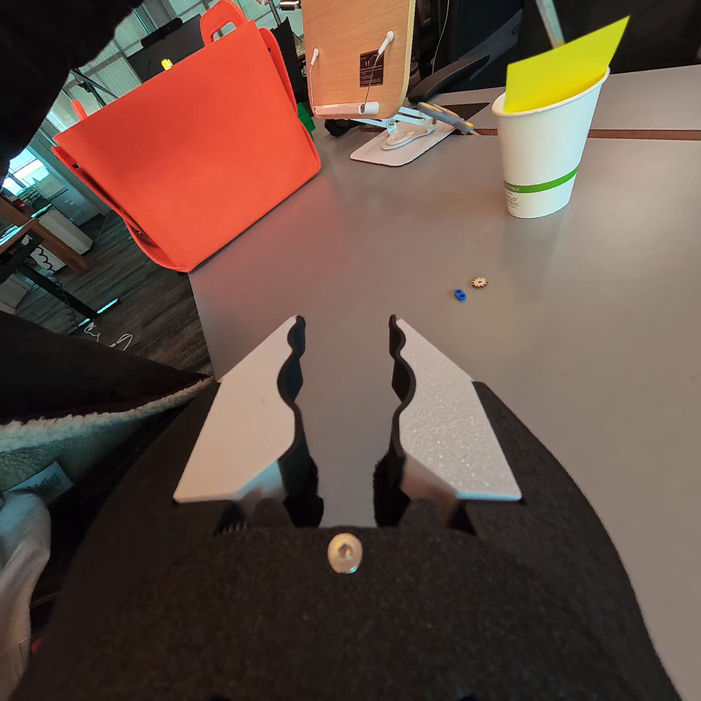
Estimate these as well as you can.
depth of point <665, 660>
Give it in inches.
5.1 in
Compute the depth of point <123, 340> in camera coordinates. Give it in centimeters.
231.9 cm
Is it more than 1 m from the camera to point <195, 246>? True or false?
false
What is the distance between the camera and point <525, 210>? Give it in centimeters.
33.5 cm
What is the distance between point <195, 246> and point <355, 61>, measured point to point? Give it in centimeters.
44.5 cm
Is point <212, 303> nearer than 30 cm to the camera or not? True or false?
false
